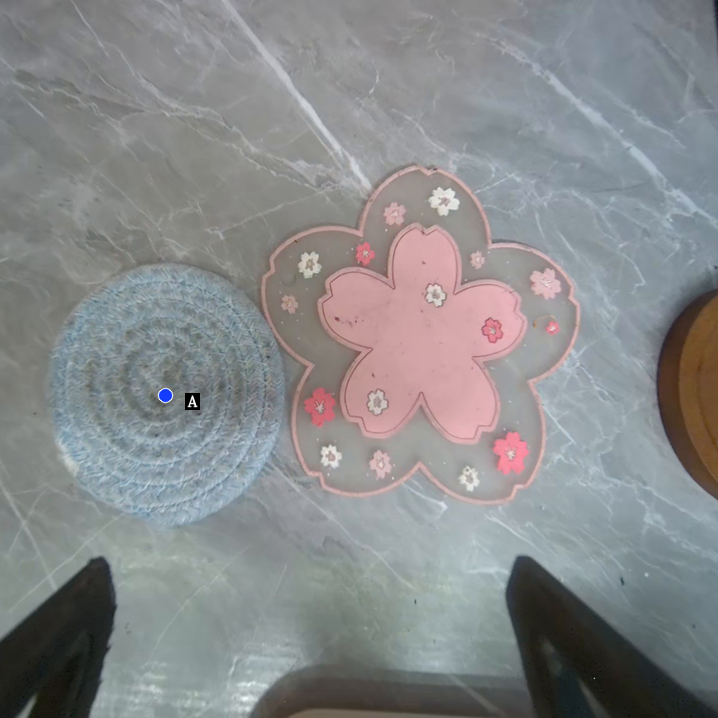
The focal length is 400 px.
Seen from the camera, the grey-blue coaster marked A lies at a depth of eighteen centimetres.
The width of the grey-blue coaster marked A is eleven centimetres.
